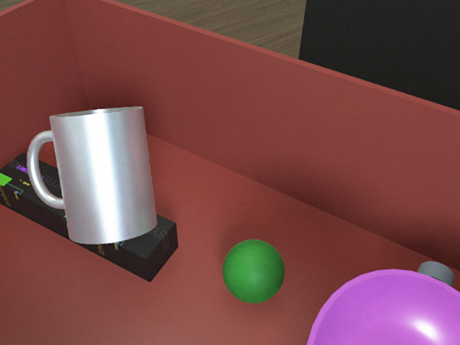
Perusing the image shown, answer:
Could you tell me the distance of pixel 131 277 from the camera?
0.45 m

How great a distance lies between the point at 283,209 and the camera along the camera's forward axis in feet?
1.69

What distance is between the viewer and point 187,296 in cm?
43.7

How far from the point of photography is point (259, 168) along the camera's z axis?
53.0cm

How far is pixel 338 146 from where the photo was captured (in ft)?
1.48

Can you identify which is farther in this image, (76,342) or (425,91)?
(425,91)

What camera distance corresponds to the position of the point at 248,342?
40.6 centimetres

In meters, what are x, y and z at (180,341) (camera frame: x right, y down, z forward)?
(-0.043, 0.147, 0.405)

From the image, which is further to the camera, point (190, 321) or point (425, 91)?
point (425, 91)

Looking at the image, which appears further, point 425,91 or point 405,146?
point 425,91

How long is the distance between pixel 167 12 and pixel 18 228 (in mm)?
2313

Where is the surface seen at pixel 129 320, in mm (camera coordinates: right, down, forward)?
(-90, 133, 418)

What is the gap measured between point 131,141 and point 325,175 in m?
0.21

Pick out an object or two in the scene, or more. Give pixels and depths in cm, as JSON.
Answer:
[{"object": "ball", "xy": [253, 271], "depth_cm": 39.7}]

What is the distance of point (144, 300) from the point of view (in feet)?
1.42

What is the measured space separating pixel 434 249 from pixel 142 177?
29.4cm

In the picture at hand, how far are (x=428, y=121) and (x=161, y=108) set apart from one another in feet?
0.99

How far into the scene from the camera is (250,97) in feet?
1.55
